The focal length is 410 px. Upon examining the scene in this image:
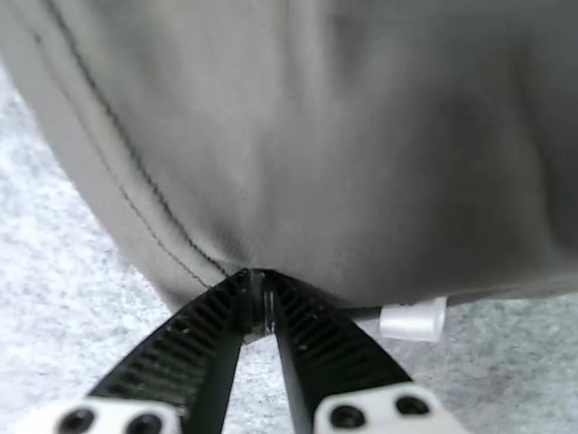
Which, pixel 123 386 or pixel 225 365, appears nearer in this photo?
pixel 123 386

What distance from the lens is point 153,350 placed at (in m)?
0.106

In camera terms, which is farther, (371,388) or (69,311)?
(69,311)

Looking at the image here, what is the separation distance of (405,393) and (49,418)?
7.2 centimetres

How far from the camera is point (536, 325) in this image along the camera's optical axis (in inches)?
5.43

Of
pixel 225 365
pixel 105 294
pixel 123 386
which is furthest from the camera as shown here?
pixel 105 294

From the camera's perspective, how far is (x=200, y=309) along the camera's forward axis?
0.124 metres

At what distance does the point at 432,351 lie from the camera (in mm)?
152

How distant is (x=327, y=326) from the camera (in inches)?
4.58

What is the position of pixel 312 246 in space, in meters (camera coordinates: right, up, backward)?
(0.012, -0.013, -0.149)

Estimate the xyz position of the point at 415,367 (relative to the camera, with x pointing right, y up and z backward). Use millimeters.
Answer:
(53, -60, -158)

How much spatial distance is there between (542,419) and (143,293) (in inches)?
6.74

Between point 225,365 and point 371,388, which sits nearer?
point 371,388

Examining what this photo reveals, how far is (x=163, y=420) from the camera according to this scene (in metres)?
0.081

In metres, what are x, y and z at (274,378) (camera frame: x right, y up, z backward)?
(-0.002, -0.070, -0.173)

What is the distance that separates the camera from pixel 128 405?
8.5 centimetres

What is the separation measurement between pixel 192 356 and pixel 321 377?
33 millimetres

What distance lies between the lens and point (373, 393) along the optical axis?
8.8 centimetres

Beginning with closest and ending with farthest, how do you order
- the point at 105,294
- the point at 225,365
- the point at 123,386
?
the point at 123,386 → the point at 225,365 → the point at 105,294

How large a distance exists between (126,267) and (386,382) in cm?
10.1

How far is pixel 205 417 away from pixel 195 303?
0.121 ft

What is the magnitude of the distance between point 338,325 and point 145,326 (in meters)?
0.090

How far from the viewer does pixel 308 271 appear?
0.152 metres
